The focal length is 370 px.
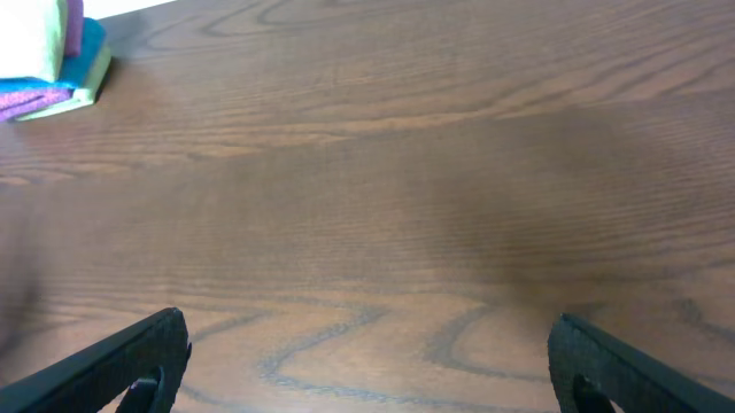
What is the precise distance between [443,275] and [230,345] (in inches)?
7.54

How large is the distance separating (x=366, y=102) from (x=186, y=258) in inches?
9.81

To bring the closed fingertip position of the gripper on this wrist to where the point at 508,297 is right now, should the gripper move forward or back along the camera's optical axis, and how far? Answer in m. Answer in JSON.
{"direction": "forward", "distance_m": 0.188}

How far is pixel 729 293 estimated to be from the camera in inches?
9.89

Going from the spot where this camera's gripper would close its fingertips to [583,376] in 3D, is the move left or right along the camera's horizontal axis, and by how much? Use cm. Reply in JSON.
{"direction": "right", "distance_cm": 4.8}

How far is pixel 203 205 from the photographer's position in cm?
39.9

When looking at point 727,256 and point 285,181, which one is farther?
point 285,181

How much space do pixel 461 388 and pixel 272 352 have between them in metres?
0.151

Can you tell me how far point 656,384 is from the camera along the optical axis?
0.203ft

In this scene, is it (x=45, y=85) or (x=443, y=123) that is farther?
(x=45, y=85)

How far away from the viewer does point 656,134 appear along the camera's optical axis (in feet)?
1.032

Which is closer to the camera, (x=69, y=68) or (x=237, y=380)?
(x=237, y=380)

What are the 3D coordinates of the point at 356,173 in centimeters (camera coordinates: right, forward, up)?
(-0.7, 37.0, 3.1)

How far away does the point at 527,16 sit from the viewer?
1.357 ft

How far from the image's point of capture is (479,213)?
32.0 centimetres

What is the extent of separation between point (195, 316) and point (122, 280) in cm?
10.5

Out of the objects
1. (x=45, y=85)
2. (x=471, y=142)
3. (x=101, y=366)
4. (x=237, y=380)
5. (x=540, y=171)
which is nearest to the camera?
(x=101, y=366)

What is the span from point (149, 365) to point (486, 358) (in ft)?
0.800

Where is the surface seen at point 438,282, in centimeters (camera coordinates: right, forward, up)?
(6.0, 30.1, -6.3)

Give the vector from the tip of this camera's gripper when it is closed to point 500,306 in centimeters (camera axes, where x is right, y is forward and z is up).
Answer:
(10.3, 18.7, -4.3)

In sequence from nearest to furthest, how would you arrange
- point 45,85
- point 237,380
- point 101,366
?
point 101,366 → point 237,380 → point 45,85

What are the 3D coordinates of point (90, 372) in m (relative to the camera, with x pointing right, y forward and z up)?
(-0.047, 0.063, -0.029)

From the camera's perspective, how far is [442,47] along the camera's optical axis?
0.422 m

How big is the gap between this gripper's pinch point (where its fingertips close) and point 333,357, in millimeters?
218

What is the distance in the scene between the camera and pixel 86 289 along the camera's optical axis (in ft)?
1.263

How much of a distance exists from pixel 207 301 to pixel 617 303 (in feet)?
1.106

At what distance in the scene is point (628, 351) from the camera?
0.073m
